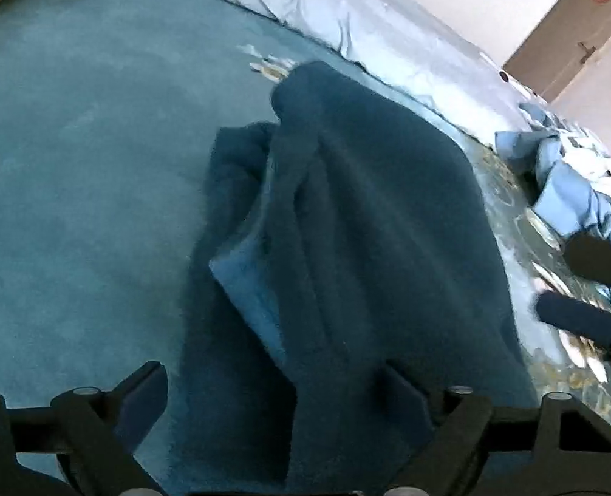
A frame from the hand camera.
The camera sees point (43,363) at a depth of 16cm.
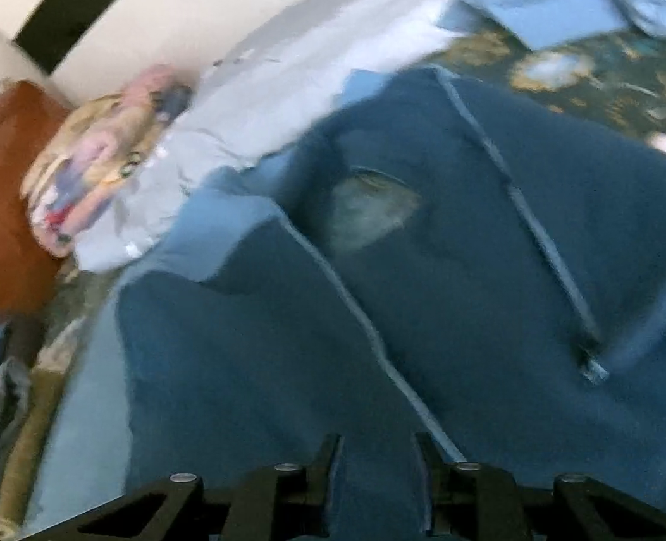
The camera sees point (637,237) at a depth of 15cm.
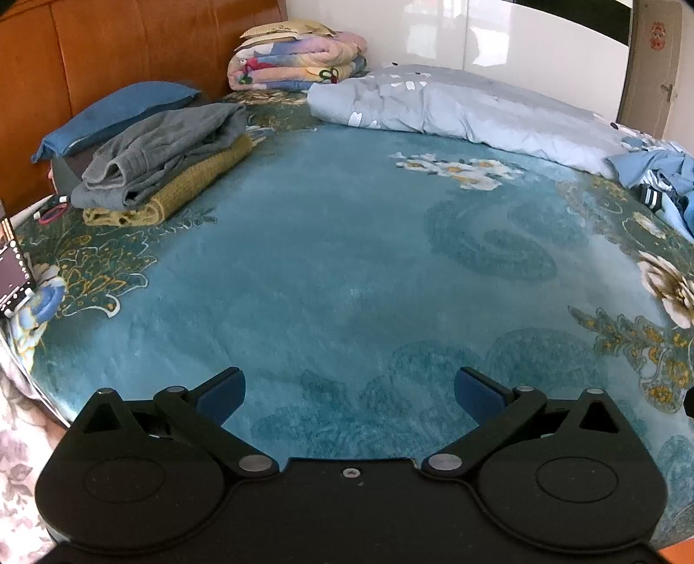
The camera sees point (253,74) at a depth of 96cm.
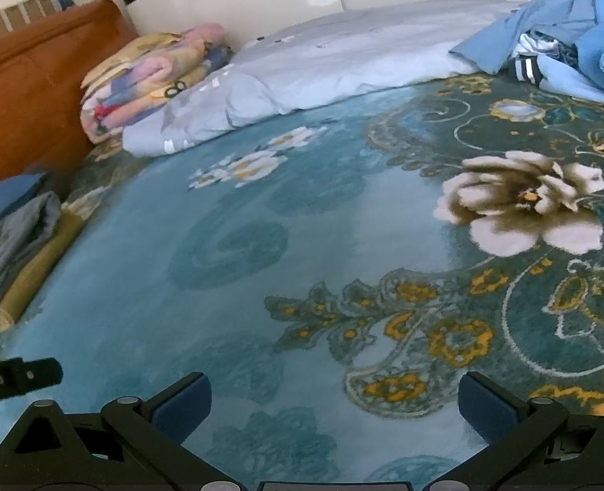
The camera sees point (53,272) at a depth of 56cm.
